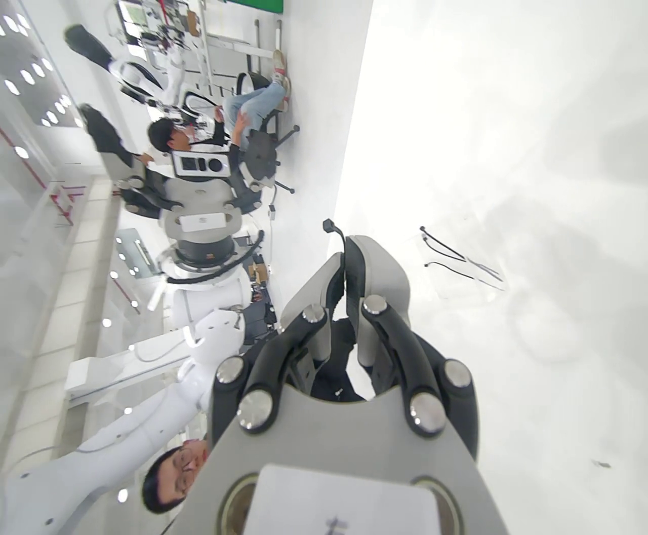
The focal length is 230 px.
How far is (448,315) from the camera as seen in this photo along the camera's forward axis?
11.50 inches

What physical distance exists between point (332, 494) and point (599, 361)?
0.246 metres

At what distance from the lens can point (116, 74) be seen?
1.715 m

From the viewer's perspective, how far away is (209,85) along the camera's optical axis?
217.9cm

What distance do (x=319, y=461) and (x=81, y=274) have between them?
6396 mm

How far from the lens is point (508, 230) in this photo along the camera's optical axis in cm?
21.3

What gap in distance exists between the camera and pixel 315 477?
45 mm

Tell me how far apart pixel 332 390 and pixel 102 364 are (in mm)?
5085

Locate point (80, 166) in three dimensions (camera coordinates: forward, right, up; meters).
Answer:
(4.521, -5.280, 1.671)

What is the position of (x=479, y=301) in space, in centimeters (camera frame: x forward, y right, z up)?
(25.1, 15.2, -5.7)

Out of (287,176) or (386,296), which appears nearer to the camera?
(386,296)

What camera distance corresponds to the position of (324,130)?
167.7cm

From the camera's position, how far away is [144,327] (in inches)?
179.15

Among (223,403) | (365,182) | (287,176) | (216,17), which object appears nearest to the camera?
(223,403)

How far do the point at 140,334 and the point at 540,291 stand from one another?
6.213 metres

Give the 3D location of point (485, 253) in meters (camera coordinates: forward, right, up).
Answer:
(0.235, 0.148, -0.003)

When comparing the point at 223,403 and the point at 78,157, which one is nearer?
the point at 223,403

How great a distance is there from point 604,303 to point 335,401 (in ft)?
4.014

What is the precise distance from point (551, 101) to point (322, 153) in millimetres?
1756

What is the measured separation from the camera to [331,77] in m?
1.476

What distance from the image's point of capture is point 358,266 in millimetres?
109

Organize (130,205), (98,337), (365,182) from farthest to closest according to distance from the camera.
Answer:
(98,337) > (365,182) > (130,205)
